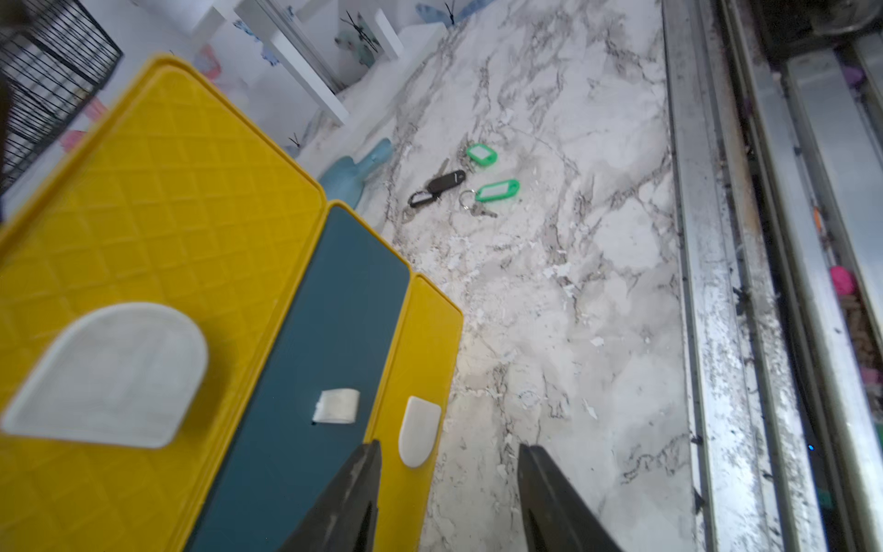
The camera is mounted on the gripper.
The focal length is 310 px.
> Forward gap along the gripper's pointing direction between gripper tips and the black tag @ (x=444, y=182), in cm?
29.9 centimeters forward.
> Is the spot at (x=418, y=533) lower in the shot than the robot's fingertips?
Yes.
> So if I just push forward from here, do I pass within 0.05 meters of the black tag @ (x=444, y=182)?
Yes
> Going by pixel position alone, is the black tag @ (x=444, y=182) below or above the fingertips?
Above.
